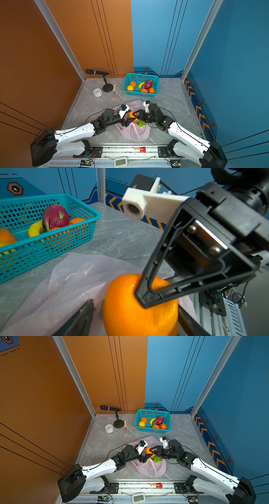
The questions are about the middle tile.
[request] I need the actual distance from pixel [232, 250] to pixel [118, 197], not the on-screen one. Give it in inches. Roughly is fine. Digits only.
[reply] 30
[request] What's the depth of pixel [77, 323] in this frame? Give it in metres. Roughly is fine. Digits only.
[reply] 0.06
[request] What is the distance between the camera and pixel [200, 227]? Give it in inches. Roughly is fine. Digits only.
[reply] 3
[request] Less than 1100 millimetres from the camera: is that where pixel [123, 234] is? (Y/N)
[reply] Y
